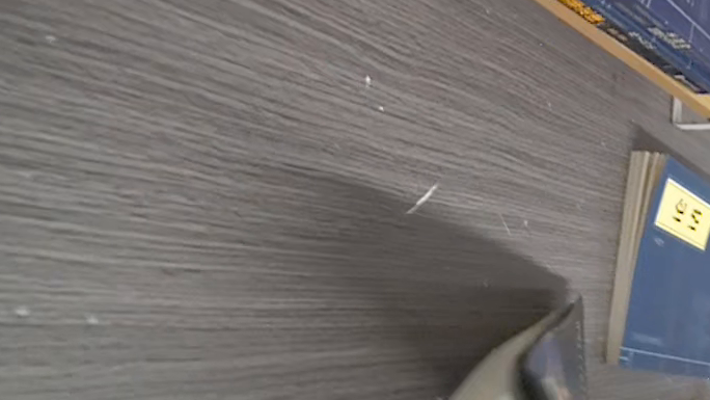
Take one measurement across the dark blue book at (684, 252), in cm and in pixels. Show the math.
Real size ~ 13.3 cm
Edges: (668, 373), (696, 175)
Apparent size = sqrt((696 - 668)**2 + (373 - 175)**2) = 200 px
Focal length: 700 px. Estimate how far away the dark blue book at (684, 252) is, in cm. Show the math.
Distance = focal length * real size / apparent size = 700 * 13.3 / 200 = 46.5 cm
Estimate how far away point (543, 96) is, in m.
0.378
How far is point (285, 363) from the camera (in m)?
0.249
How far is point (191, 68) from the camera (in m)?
0.219
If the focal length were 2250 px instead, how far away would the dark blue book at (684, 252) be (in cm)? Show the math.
Distance = focal length * real size / apparent size = 2250 * 13.3 / 200 = 149.6 cm
